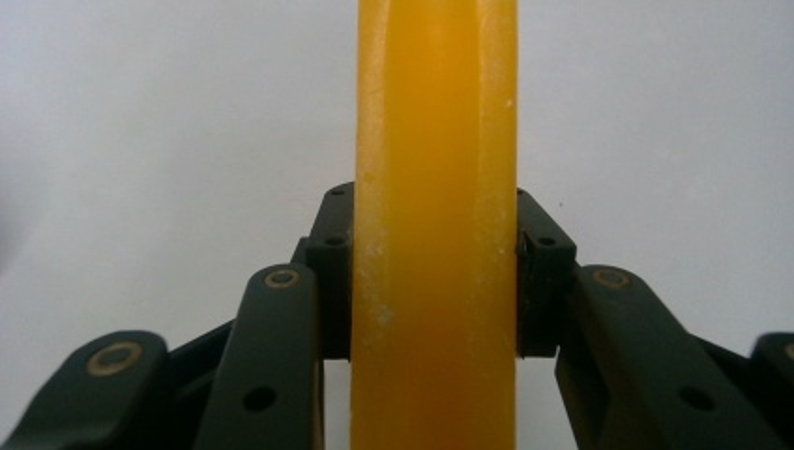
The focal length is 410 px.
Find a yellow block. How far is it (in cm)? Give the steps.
Position in the image: (433, 239)
Edges: (354, 225), (515, 225)
Apparent size = 515 - 354 = 161 px
Physical size ≈ 3.2 cm
Depth = focal length * physical size / apparent size = 410 * 3.2 / 161 = 8.1 cm
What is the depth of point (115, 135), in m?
0.164
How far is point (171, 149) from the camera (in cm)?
16.5
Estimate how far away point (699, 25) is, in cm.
17.8
